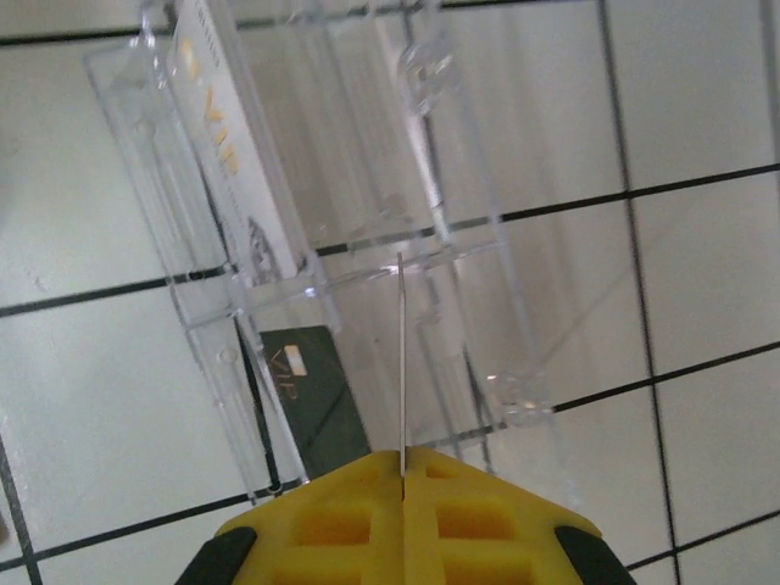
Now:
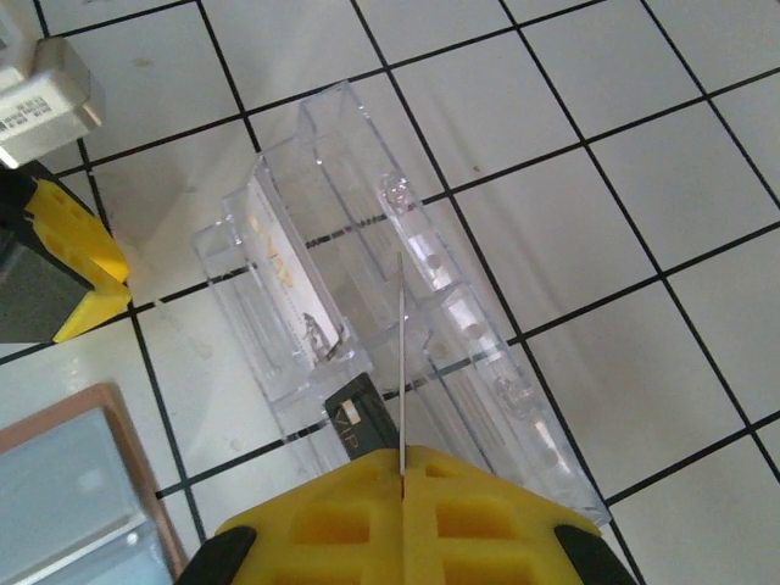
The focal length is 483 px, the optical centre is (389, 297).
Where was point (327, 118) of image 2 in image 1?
out of view
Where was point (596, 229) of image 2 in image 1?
[576, 116]
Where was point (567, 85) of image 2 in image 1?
out of view
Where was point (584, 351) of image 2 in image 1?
[514, 262]
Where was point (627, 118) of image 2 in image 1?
out of view
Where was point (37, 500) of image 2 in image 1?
out of view
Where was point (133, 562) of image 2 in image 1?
out of view
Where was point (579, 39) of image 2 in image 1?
out of view
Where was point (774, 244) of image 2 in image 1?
[755, 190]
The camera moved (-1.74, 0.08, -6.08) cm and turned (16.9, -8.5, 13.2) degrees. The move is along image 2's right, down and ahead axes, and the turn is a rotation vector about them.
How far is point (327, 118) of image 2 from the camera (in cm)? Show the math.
Same point in image 1: out of view, so can't triangulate
Estimated depth: about 30.9 cm
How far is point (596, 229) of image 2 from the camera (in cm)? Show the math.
Same point in image 1: (576, 116)
Lens distortion: small
Corrected for the turn = (576, 116) rotated by (-16.9, 8.5, -13.2) degrees = (614, 214)
Disparity in x = 614 - 596 = 18 px
Pixels from centre = 614 - 389 = 225 px
Depth = (focal length * move right - pixels from centre * move ahead) / disparity = (483 * (-1.74) - 225 * (-6.08)) / 18 = (-840.42 - (-1368)) / 18 = 527.58 / 18 = 29.3 cm
